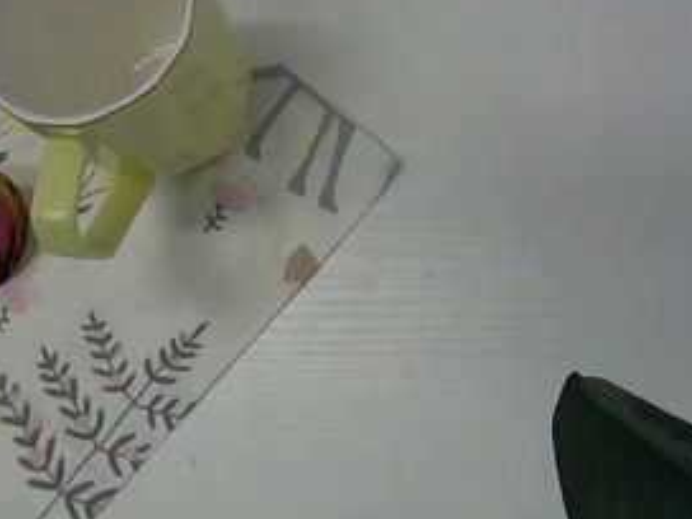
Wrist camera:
Seen from the camera, pixel (57, 464) lies at a depth of 393 mm.
A string stretched from pixel (148, 95) to pixel (548, 54) would measure 169 mm.
From the lens, pixel (576, 128) is about 387 mm away.
